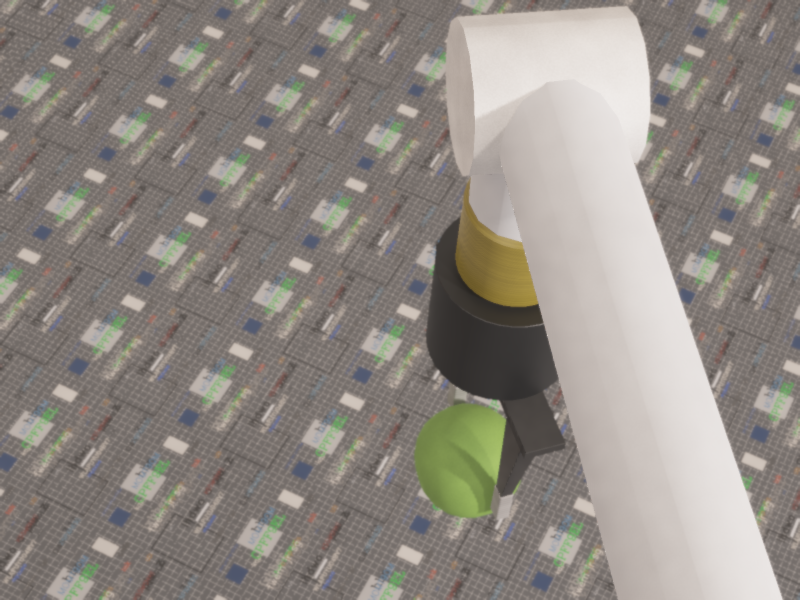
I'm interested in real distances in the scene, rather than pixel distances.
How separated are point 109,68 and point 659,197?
77.3cm

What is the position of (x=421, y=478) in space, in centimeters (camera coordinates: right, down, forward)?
(1.2, 9.9, 95.9)

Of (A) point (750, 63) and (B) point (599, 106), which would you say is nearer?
(B) point (599, 106)

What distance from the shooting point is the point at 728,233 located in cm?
227.1

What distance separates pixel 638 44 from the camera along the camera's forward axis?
27.63 inches

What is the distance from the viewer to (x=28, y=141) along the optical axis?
2.300 m

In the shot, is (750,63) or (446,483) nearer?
(446,483)

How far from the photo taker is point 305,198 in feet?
7.437

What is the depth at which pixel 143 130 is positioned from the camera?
7.620ft

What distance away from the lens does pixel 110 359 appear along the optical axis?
2.097m

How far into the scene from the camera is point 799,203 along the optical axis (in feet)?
7.576

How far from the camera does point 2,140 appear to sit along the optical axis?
229.8cm

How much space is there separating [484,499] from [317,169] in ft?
4.564

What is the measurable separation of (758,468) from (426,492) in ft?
3.846

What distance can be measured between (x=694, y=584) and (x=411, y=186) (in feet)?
5.795

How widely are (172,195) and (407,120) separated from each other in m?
0.341

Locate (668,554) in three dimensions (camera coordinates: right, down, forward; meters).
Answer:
(0.085, 0.081, 0.551)

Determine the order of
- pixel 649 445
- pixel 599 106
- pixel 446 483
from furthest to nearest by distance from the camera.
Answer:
1. pixel 446 483
2. pixel 599 106
3. pixel 649 445

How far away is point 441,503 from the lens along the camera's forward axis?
95.3 cm

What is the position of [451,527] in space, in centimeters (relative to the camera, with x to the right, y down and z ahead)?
(5.9, 26.1, 198.4)

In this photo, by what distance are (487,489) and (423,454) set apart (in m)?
0.041

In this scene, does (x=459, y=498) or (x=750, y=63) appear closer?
(x=459, y=498)

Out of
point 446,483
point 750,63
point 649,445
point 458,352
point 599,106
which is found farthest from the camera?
point 750,63
